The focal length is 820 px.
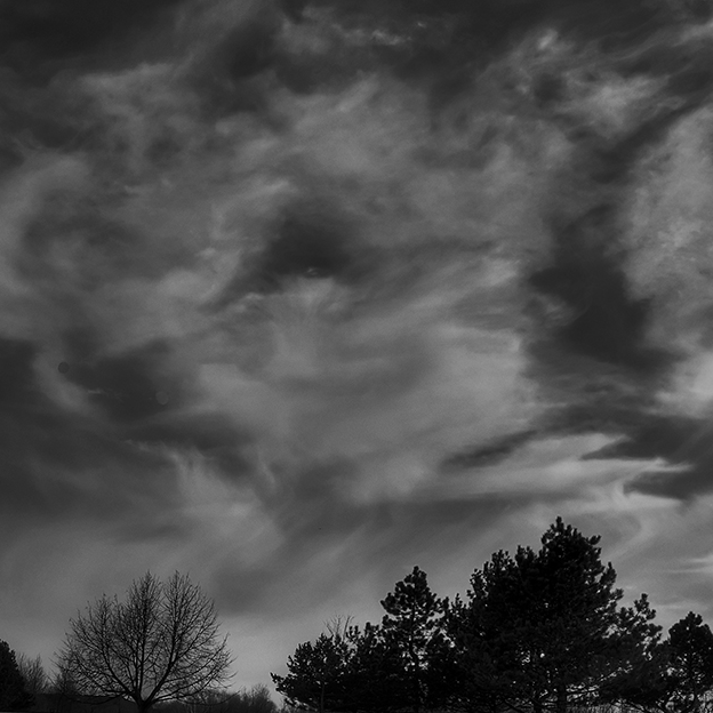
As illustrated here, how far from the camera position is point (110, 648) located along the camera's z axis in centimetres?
4128

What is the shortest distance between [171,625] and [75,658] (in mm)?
4911

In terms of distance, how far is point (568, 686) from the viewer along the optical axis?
4322 centimetres

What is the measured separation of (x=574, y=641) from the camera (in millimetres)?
42664

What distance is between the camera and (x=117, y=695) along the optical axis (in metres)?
39.8

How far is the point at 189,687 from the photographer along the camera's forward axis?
4115 centimetres

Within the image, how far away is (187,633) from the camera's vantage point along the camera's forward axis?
43166 millimetres

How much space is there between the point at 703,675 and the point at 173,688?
4081 cm

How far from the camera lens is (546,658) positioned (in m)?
42.8

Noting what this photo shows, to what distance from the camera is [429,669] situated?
54874 millimetres

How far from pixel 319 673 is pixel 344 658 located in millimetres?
3175

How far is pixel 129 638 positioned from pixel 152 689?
9.19 feet

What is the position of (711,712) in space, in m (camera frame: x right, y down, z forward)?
(26.61, 26.75, 61.12)

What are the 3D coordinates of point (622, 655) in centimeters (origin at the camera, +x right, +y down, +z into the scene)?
(1405, 1584, 4313)

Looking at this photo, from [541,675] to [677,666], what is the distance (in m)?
22.2

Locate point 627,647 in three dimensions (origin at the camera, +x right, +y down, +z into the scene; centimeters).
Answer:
(1446, 1553, 4344)

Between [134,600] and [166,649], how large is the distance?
4.49 metres

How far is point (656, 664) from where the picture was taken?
44610 mm
